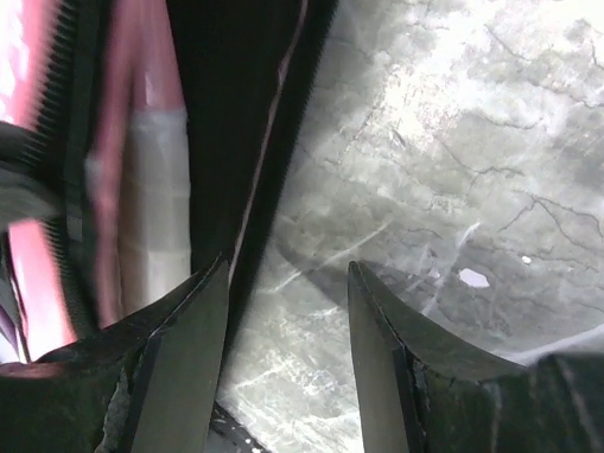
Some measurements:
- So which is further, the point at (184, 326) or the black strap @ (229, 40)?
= black strap @ (229, 40)
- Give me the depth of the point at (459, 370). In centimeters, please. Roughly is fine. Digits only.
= 7
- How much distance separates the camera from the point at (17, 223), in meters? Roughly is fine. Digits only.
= 0.09
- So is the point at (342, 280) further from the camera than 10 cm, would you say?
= yes
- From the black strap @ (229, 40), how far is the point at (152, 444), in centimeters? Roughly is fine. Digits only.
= 10
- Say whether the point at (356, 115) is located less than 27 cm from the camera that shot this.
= yes
